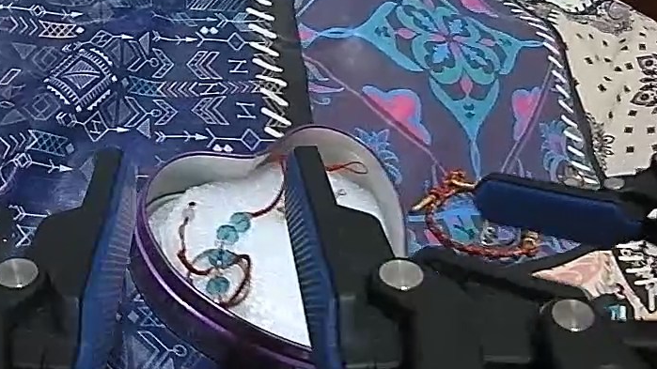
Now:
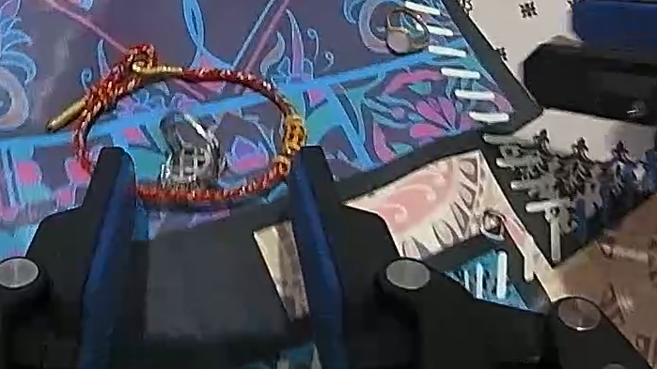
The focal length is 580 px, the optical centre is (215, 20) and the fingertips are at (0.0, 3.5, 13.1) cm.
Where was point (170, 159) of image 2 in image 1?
[473, 235]
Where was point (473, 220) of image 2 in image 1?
[609, 286]
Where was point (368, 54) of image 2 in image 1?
[555, 190]
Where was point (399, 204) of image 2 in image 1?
[577, 271]
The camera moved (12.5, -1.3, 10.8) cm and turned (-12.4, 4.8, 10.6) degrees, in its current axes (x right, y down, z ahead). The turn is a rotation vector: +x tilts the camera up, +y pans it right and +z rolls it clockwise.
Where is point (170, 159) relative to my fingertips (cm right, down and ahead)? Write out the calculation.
Match in image 1: (473, 235)
Lens distortion: too large to triangulate
Depth ≈ 15.6 cm
Right of the camera = (x - centre x) · depth / focal length = (170 - 215) · 15.6 / 580 = -1.2 cm
Down from the camera = (y - centre y) · depth / focal length = (159 - 20) · 15.6 / 580 = 3.7 cm
From the fingertips = (right, down, depth) - fingertips = (-1.2, 3.7, 15.6) - (0.0, 3.5, 13.1) = (-1.2, 0.2, 2.5) cm
Between the fingers? no
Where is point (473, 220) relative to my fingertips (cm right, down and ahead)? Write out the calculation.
Match in image 1: (609, 286)
Lens distortion: too large to triangulate
Depth ≈ 15.5 cm
Right of the camera ≈ 7.8 cm
Down from the camera ≈ 6.0 cm
From the fingertips = (right, down, depth) - fingertips = (7.8, 6.0, 15.5) - (0.0, 3.5, 13.1) = (7.8, 2.5, 2.4) cm
Between the fingers? no
